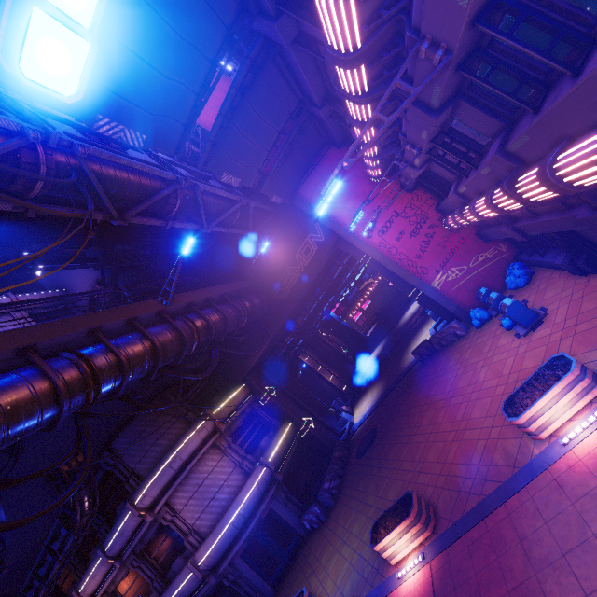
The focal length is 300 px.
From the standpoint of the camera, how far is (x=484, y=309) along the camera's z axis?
51.1ft

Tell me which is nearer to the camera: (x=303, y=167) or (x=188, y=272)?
(x=303, y=167)

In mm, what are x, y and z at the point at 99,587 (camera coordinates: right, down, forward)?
(-12937, 18754, 19391)

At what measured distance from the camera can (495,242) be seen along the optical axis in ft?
50.8

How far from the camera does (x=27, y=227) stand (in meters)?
12.9

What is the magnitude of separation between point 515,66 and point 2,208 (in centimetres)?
1112

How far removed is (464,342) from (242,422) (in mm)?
15749

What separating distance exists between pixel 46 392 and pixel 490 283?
742 inches

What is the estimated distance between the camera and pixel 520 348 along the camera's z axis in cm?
1112

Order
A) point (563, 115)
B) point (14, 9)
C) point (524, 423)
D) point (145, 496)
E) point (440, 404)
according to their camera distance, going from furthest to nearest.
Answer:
point (145, 496) → point (440, 404) → point (524, 423) → point (563, 115) → point (14, 9)

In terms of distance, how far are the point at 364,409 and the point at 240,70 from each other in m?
23.5

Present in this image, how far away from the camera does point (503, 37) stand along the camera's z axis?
13.6 feet

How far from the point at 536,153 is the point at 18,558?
3023cm

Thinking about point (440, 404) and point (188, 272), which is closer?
point (440, 404)

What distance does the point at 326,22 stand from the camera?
5.11 meters

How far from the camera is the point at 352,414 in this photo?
1034 inches

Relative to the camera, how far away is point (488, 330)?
47.1 feet

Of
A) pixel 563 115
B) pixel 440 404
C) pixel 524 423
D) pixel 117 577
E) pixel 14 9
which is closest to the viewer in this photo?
pixel 14 9

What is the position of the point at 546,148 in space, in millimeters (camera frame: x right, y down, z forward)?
(4605, -2784, 5551)

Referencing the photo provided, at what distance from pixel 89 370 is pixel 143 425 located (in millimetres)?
11340

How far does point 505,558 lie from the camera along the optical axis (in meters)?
6.59

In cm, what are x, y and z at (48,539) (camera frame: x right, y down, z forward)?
(-1276, 1228, 1520)
